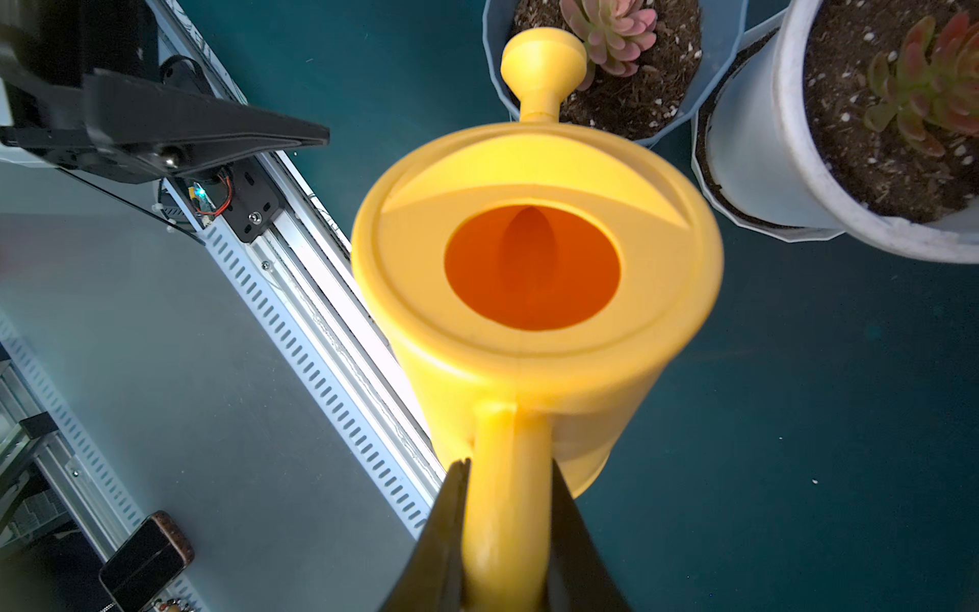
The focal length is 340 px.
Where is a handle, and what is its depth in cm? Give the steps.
Pixel: (508, 498)
Edges: (465, 508), (550, 511)
Size in pixels = sqrt((550 - 465)^2 + (511 - 508)^2) = 85 px
Actual size ≈ 1.4 cm
Depth = focal length * actual size / size in pixels = 340 * 1.4 / 85 = 5.6 cm
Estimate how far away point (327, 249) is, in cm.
37.7
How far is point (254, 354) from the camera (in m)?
0.412
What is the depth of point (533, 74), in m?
0.144
